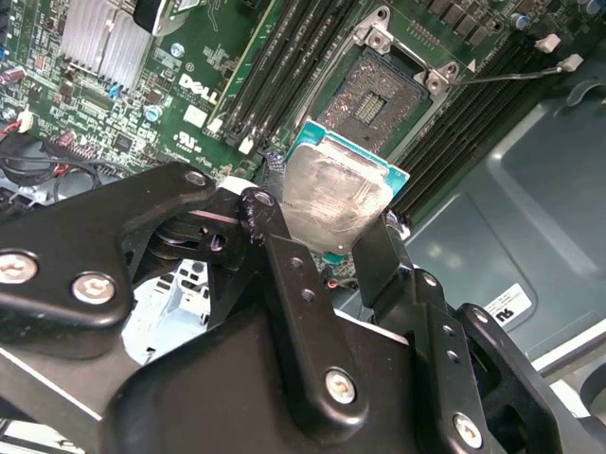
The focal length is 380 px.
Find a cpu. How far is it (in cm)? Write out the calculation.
Pixel: (336, 194)
Edges: (285, 168), (374, 219)
Span in pixels = sqrt((374 - 285)**2 + (219 - 168)**2) = 103 px
True span ~ 4.1 cm
Distance from the camera = focal length * true span / span in pixels = 380 * 4.1 / 103 = 15.1 cm
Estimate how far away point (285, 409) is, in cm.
6.1
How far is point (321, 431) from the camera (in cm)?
5.8
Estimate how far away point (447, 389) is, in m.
0.074
